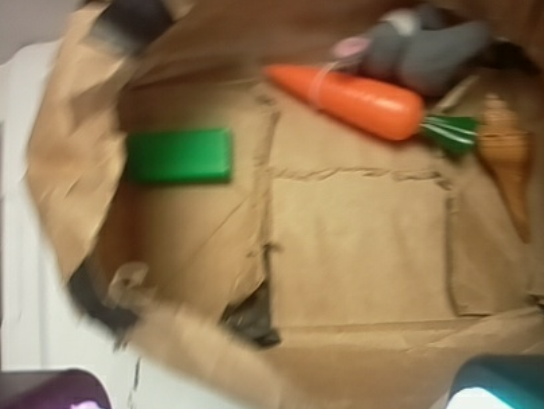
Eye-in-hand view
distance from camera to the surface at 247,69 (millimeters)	281
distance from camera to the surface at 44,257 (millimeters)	271
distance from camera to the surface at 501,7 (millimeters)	209
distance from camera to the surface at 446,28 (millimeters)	232
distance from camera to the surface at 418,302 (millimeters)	249
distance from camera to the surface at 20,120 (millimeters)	290
